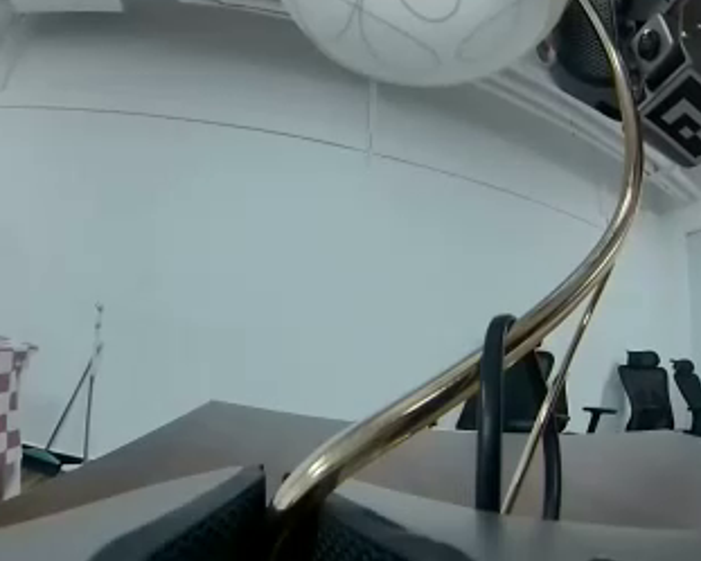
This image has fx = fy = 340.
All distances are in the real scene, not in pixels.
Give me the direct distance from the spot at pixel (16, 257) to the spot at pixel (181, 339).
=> approximately 41.6 in
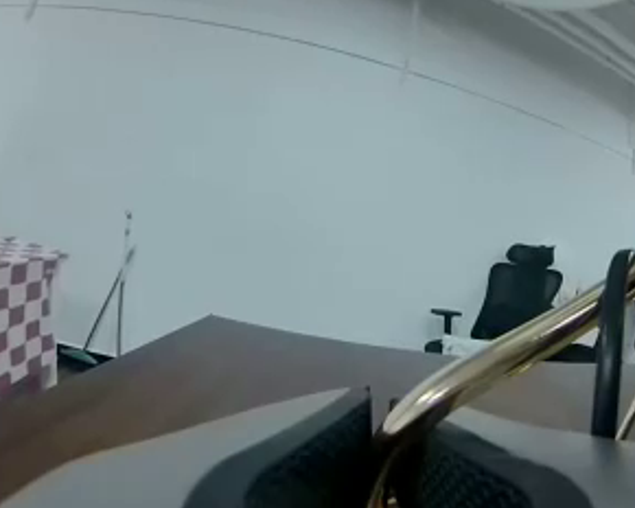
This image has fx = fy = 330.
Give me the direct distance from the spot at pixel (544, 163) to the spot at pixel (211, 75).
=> approximately 90.3 in
